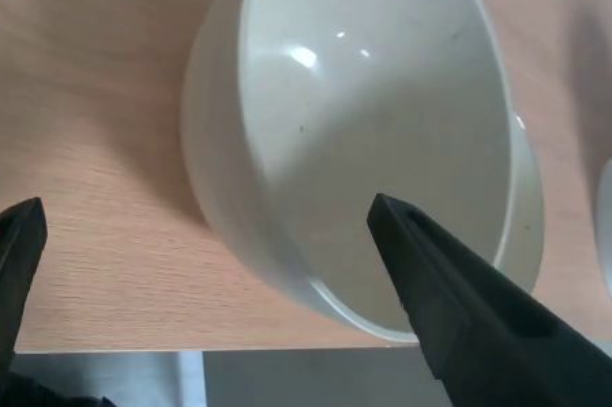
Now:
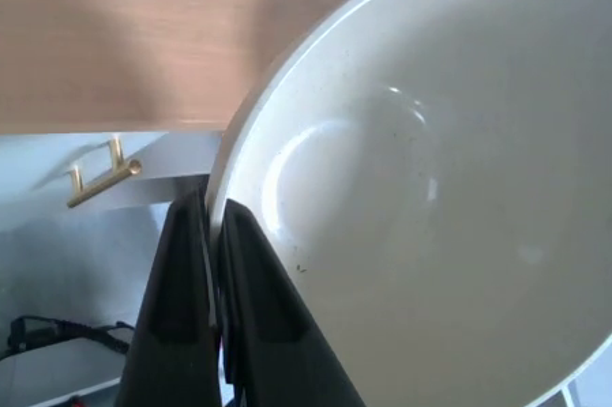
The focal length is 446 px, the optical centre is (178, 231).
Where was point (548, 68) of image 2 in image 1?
out of view
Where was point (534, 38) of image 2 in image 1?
out of view
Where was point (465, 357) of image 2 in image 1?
out of view
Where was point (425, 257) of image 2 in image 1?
out of view
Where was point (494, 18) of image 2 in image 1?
out of view
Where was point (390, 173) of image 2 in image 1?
out of view
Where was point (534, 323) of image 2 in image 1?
out of view
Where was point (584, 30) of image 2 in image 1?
out of view
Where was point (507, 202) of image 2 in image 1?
out of view
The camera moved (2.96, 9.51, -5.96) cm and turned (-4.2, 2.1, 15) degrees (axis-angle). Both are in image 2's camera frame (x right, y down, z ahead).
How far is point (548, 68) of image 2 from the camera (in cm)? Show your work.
Match in image 1: out of view, so can't triangulate
Estimated depth ≈ 14.4 cm
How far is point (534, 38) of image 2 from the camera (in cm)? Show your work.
Match in image 1: out of view, so can't triangulate
Estimated depth ≈ 14.0 cm
